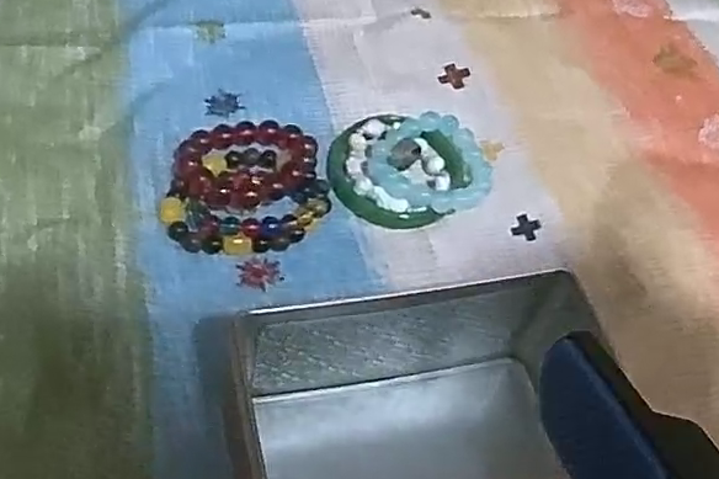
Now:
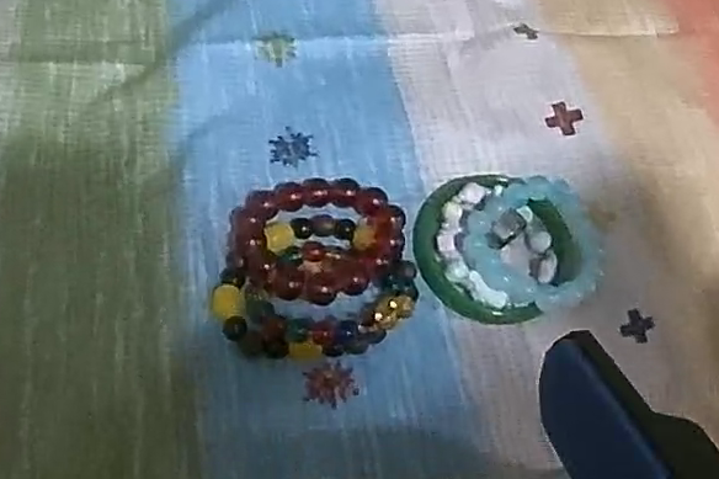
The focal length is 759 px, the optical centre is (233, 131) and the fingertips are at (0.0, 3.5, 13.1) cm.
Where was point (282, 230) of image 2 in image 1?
[216, 161]
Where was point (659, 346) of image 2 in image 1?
[549, 243]
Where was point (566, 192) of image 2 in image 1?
[457, 126]
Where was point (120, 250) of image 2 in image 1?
[81, 180]
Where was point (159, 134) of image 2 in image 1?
[113, 97]
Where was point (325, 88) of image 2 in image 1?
[250, 59]
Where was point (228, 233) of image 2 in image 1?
[172, 165]
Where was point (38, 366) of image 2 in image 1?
[11, 265]
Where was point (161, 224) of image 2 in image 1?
[116, 161]
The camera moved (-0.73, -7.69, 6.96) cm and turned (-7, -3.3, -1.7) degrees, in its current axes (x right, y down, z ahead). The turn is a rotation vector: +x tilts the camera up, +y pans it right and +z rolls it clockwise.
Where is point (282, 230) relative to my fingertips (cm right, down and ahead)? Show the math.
Match in image 1: (216, 161)
Lens distortion: small
With the camera's turn undone = (216, 161) rotated by (7, 3.3, 1.7) degrees = (260, 68)
Disparity in y = 68 - 230 = -162 px
Pixels from centre = 68 - 131 = -63 px
Depth = (focal length × move down - pixels from centre × move ahead) / disparity = (759 × (-7.69) - (-63) × 6.96) / (-162) = (-5836.71 - (-438.48)) / (-162) = -5398.23 / (-162) = 33.3 cm
Right of the camera = (x - centre x) × depth / focal length = (282 - 233) × 33.3 / 759 = 2.1 cm
Down from the camera = (y - centre y) × depth / focal length = (230 - 131) × 33.3 / 759 = 4.3 cm
From the fingertips = (right, down, depth) - fingertips = (2.1, 4.3, 33.3) - (0.0, 3.5, 13.1) = (2.1, 0.8, 20.2) cm
Would closing now pinch that exact spot? no
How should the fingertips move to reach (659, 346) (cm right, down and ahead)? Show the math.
Match in image 1: (549, 243)
Lens distortion: too large to triangulate
Depth ≈ 29.1 cm
Right of the camera ≈ 19.0 cm
Down from the camera ≈ 9.6 cm
From the fingertips = (right, down, depth) - fingertips = (19.0, 9.6, 29.1) - (0.0, 3.5, 13.1) = (19.0, 6.1, 16.0) cm
Would closing now pinch that exact spot? no
